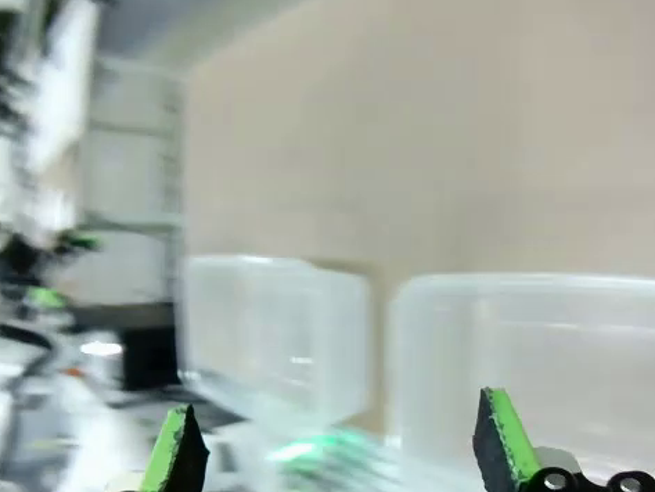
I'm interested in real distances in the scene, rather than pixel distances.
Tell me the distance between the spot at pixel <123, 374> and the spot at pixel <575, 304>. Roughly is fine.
Around 176 cm, point to point.
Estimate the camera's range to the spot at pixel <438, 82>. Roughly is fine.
53 cm from the camera.
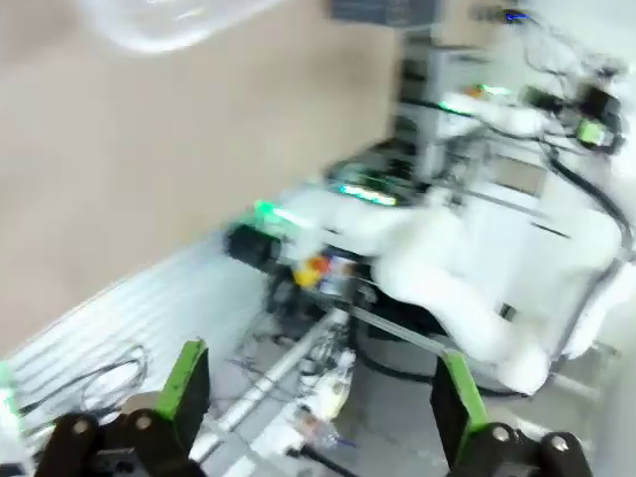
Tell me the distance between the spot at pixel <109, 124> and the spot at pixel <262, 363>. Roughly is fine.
Around 82 cm, point to point.
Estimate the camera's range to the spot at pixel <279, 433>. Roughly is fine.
118 cm from the camera.
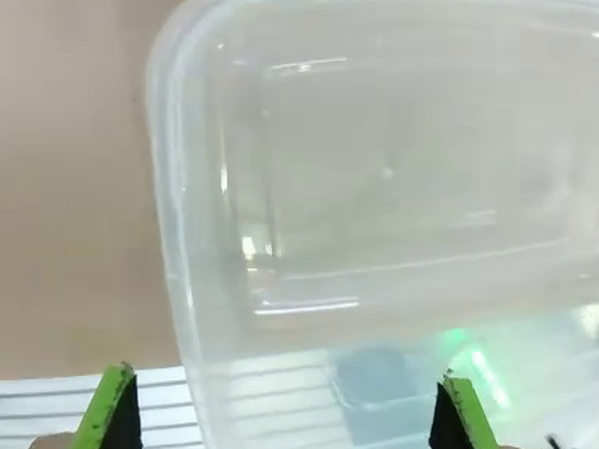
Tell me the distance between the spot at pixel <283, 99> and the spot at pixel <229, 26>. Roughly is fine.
Around 4 cm, point to point.
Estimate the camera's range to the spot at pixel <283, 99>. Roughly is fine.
25 cm from the camera.
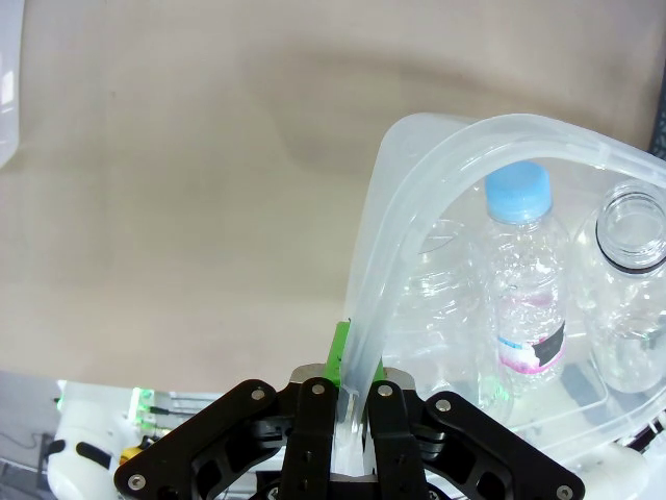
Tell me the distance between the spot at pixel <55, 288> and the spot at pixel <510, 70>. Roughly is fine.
Around 48 cm, point to point.
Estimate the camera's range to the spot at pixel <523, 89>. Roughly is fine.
28 cm from the camera.
